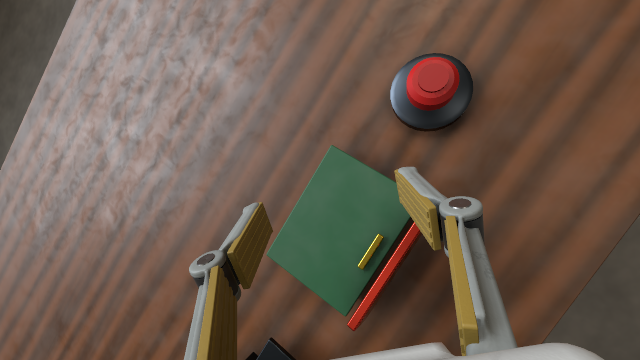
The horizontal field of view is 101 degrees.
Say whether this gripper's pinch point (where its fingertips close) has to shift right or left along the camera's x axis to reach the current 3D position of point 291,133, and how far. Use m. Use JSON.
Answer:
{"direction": "left", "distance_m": 0.050}

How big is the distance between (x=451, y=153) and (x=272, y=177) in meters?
0.250

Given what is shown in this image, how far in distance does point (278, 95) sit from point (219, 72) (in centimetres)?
12.2

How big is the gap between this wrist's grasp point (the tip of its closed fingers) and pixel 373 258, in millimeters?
152

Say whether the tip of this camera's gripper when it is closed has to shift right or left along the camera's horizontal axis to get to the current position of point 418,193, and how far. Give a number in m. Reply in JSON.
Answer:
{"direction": "right", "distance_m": 0.043}

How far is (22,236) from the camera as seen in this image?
0.583 m

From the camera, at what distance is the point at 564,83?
0.304 metres

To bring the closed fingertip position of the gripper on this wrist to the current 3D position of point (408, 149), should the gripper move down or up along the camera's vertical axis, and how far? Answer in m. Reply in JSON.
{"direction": "up", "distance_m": 0.060}

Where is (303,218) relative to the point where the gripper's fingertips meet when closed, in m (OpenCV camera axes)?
(-0.027, 0.026, 0.152)

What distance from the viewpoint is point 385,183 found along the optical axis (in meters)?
0.298

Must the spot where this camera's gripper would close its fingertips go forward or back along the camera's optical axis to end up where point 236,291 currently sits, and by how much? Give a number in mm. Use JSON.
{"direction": "back", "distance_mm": 37}

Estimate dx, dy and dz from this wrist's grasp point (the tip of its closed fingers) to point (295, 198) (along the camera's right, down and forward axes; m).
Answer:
(-0.043, 0.007, 0.224)

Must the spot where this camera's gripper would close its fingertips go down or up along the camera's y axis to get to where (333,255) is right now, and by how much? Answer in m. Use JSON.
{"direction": "down", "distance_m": 0.067}

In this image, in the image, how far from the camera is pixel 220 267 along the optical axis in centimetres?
12.6

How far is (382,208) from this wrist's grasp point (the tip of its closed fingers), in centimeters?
14.1

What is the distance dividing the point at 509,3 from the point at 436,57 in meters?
0.125

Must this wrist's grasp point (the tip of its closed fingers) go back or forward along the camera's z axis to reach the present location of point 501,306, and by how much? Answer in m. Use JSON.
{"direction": "back", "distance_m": 0.095}

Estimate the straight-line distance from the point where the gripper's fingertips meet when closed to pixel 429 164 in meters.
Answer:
0.220

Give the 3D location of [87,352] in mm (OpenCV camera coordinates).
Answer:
(-437, 324, 503)

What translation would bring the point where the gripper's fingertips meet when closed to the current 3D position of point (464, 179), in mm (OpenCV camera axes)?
(170, -21, 158)
